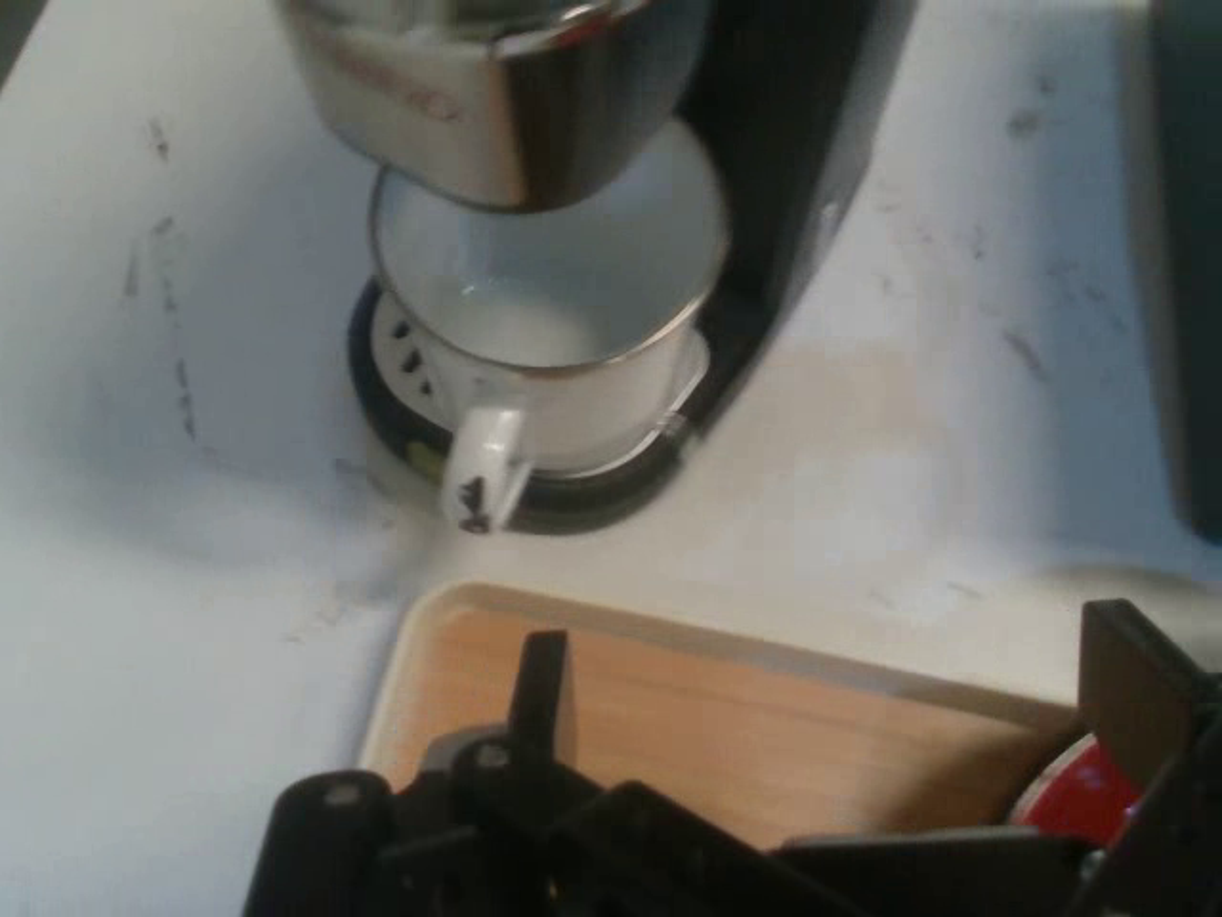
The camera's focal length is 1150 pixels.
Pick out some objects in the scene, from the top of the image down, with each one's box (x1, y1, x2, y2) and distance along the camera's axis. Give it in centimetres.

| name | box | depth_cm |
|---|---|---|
| black silver coffee machine | [277, 0, 916, 533] | 19.4 |
| white enamel mug | [370, 120, 727, 533] | 34.7 |
| wooden tray | [361, 585, 1073, 846] | 33.6 |
| red round object | [1012, 736, 1140, 846] | 28.2 |

